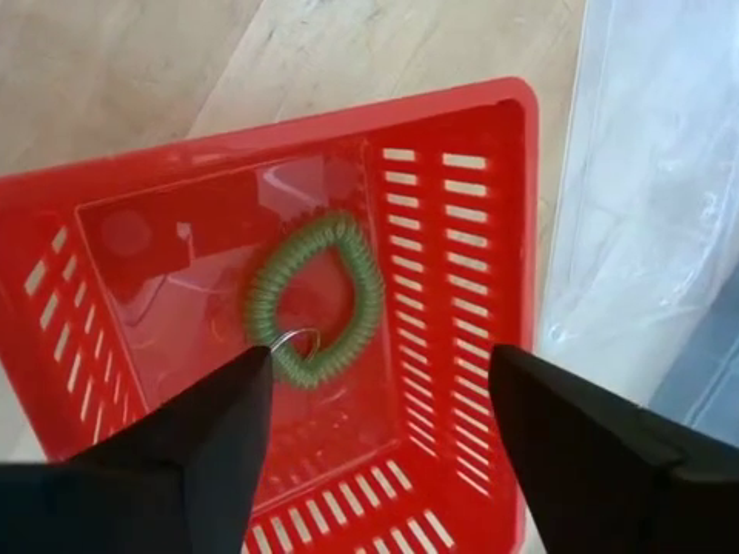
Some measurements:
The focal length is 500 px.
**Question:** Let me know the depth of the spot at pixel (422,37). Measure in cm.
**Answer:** 16 cm

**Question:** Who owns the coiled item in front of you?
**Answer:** Can't tell from the photo

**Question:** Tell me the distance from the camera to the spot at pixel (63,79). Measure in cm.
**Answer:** 12 cm

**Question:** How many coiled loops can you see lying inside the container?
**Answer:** I can see one coiled loop.

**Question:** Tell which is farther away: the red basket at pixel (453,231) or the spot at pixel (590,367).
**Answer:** the spot at pixel (590,367)

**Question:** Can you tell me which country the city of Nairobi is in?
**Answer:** Nairobi is in Kenya.

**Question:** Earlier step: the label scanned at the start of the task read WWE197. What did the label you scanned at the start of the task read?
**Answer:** WWE197

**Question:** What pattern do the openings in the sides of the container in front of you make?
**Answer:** Rows of narrow slots

